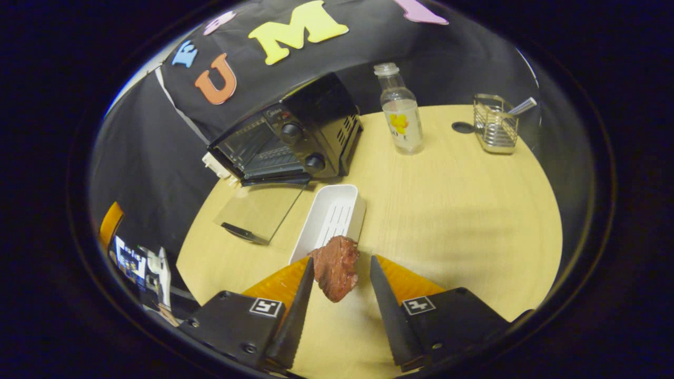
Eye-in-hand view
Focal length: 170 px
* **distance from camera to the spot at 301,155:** 10.5in
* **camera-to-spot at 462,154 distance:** 9.4in
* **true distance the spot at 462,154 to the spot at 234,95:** 34.7in
